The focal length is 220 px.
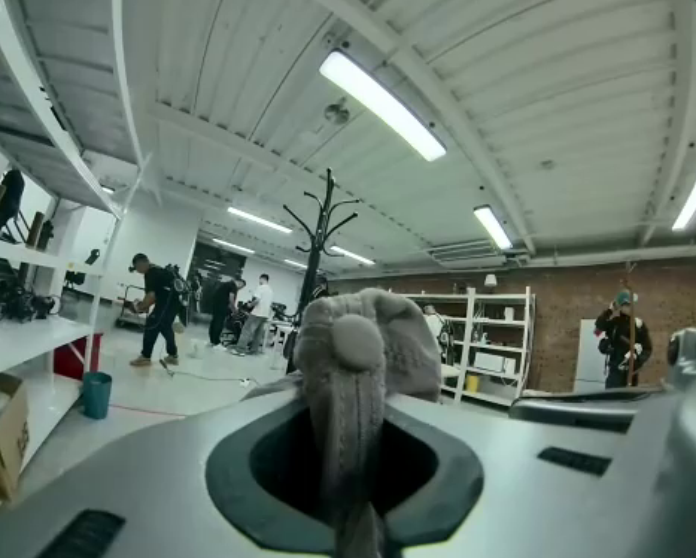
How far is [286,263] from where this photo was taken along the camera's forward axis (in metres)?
5.228

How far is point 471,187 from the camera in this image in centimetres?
241.5

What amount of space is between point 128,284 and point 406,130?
5.030 meters

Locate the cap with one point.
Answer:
(356, 345)

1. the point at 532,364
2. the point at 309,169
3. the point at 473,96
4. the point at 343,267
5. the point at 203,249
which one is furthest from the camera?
the point at 343,267

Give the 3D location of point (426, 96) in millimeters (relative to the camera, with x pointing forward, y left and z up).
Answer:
(1292, -577, 1285)

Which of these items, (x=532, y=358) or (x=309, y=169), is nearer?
(x=309, y=169)

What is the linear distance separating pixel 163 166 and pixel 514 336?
21.351 feet

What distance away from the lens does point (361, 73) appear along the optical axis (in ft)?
3.556

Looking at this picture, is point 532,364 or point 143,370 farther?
point 532,364

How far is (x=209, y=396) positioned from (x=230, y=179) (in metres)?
3.059

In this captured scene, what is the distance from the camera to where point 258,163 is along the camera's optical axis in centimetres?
233.5

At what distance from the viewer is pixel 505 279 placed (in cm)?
368.5

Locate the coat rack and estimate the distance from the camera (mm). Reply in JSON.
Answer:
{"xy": [316, 252], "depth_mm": 989}

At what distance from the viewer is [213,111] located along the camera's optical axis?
177.5 cm

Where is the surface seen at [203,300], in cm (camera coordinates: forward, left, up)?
(425.6, 311.4, -46.8)

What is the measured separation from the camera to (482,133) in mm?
1654

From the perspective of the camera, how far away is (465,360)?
3.443m

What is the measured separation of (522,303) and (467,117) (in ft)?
10.487
